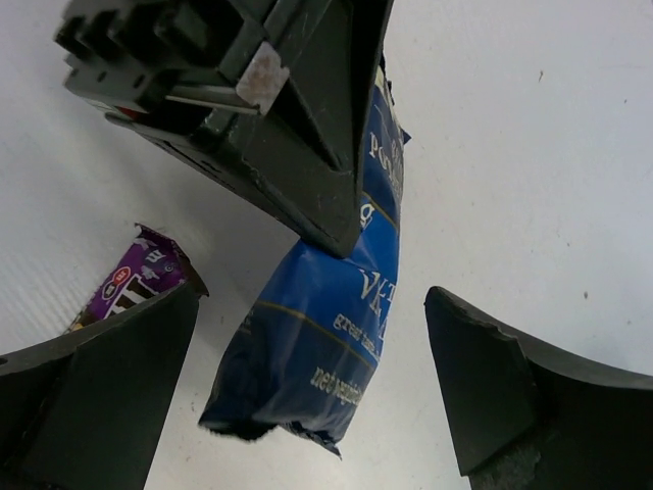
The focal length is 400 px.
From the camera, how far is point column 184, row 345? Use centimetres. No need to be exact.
14 centimetres
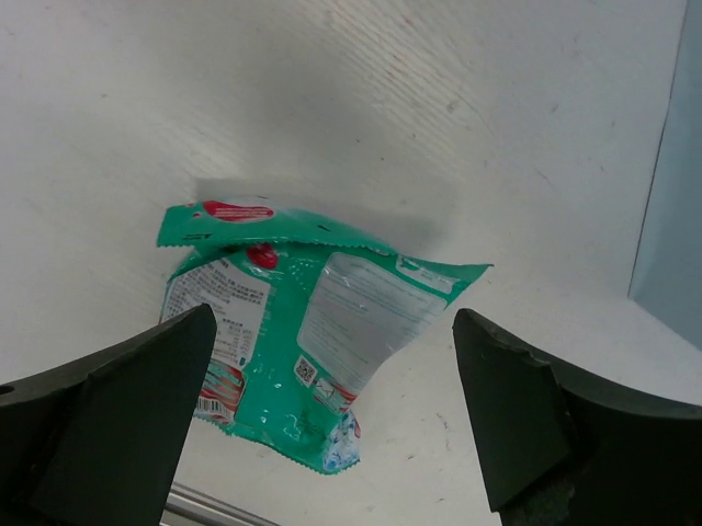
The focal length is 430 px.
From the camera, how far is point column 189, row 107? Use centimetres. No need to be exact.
19 centimetres
